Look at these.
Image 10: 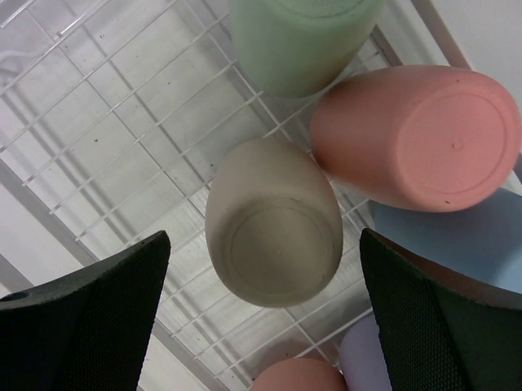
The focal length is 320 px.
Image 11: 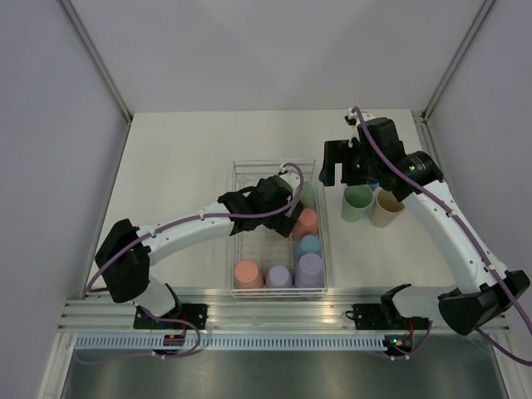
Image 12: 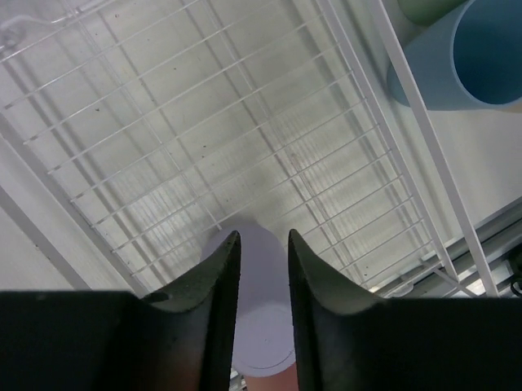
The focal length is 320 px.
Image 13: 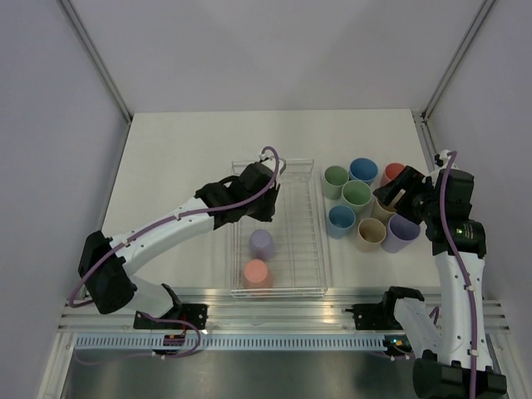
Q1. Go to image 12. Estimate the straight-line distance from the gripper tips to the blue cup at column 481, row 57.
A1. 24.7 centimetres

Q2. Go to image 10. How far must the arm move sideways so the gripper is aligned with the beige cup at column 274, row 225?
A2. 0.5 centimetres right

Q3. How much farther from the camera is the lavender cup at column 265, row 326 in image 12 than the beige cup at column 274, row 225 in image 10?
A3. 5.8 centimetres

